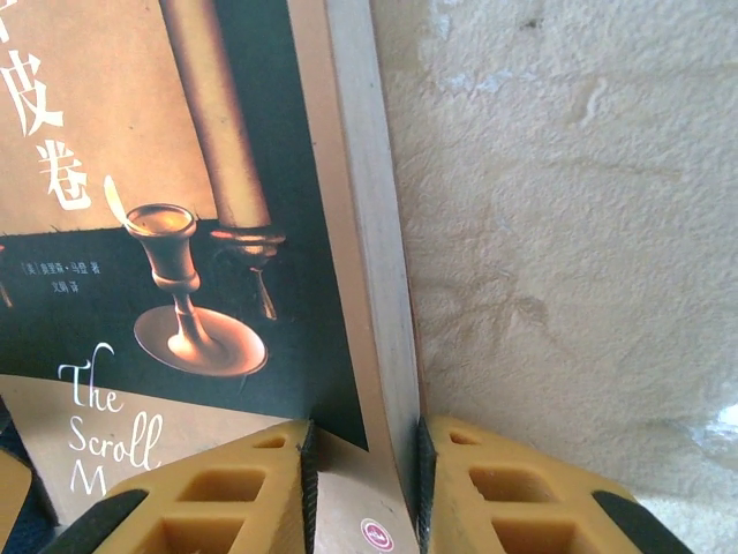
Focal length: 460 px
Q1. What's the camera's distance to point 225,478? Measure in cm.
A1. Maybe 7.2cm.

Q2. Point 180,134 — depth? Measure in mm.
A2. Maybe 78mm.

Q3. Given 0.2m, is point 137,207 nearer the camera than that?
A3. Yes.

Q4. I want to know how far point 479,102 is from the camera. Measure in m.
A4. Its depth is about 0.071m.

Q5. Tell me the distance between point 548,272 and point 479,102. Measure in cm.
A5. About 3.0cm.

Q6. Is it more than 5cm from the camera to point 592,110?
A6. Yes.

